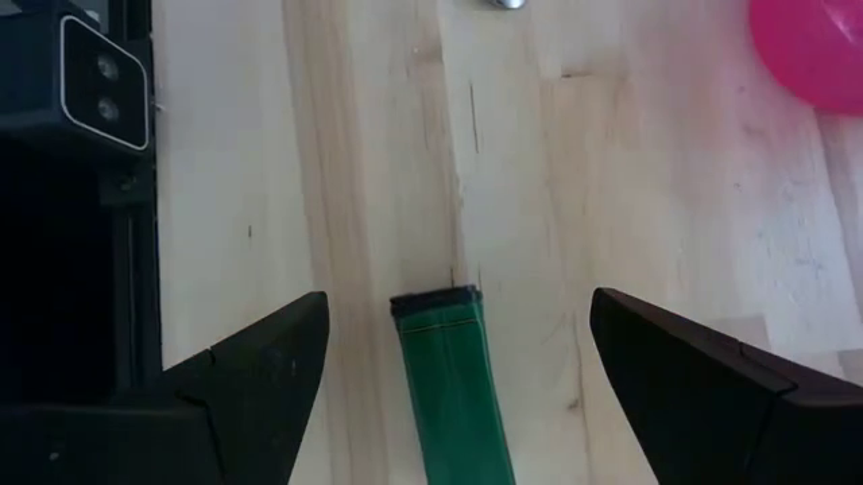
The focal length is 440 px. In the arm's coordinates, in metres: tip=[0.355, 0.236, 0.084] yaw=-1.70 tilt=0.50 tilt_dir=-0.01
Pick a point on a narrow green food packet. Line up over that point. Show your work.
Narrow green food packet: pixel (452, 392)
Spot straight below the gripper: (468, 311)
Gap right in the picture ~ -0.006 m
Gap up in the picture ~ -0.025 m
Picture right, in the arm's axes = (cos(yaw), sin(yaw)) = (cos(-1.70), sin(-1.70)) = (-0.129, -0.992)
Picture up, in the arm's axes = (-sin(yaw), cos(yaw)) = (0.992, -0.129)
Move = gap right * picture right + gap up * picture up = -0.006 * (-0.129, -0.992) + (-0.025) * (0.992, -0.129) = (-0.024, 0.009) m
Target = tip + move = (0.355, 0.236) + (-0.024, 0.009) = (0.331, 0.245) m
Distance to move = sqrt((-0.024)**2 + 0.009**2) = 0.026 m
Already lined up (within 0.02 m)? 0.026 >= 0.02, so no
